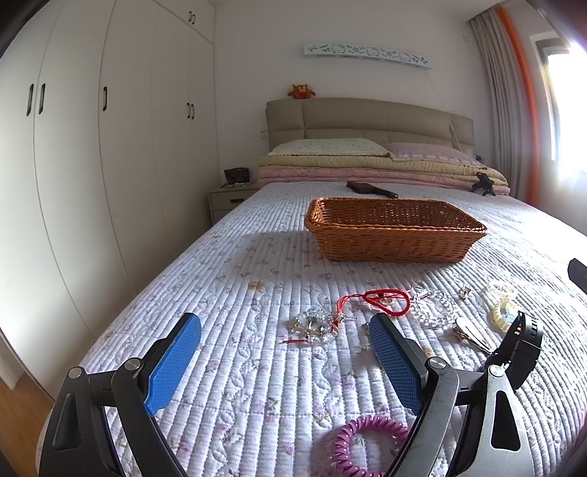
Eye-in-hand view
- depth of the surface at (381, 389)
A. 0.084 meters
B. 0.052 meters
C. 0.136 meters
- C
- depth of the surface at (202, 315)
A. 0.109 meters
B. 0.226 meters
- B
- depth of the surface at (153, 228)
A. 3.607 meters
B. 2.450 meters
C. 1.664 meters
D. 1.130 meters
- D
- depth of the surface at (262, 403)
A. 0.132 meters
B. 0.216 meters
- A
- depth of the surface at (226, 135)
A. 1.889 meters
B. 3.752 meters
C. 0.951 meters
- A
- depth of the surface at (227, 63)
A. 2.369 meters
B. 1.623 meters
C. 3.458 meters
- B
